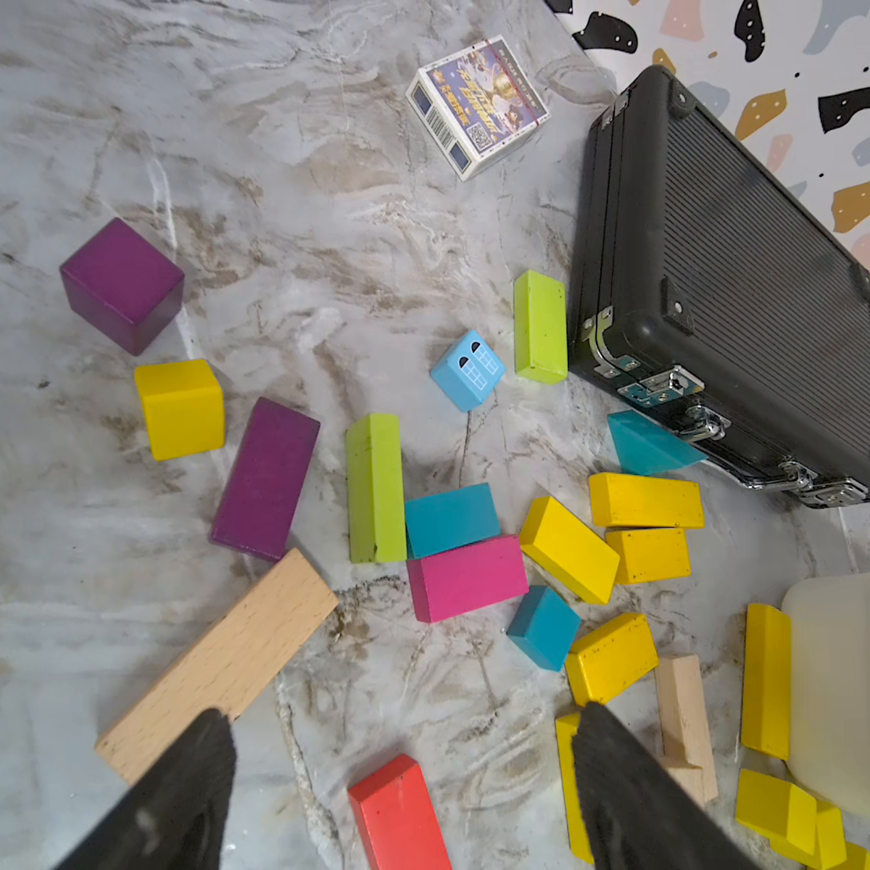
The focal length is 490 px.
Which side should the gripper move toward to increase its distance from the long tan bar?
Answer:
right
Answer right or left: where is the long tan bar relative to the red block at column 396, row 814 in the photo?
Answer:
left
in the picture, is the long tan bar down or up relative to the red block at column 396, row 814?
Answer:
up
